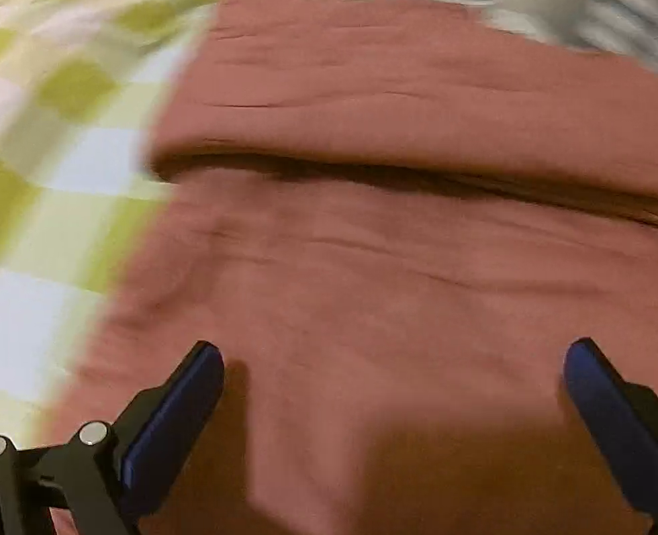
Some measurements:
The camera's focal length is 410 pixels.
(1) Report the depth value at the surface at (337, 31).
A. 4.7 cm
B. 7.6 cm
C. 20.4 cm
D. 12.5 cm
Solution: C
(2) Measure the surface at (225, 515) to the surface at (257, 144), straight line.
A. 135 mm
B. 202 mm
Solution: A
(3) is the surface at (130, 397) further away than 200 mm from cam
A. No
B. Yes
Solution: A
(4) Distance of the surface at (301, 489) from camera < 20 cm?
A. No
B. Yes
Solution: B
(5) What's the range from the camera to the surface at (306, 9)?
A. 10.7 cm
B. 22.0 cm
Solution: B
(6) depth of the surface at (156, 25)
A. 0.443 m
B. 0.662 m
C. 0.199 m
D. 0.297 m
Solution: D
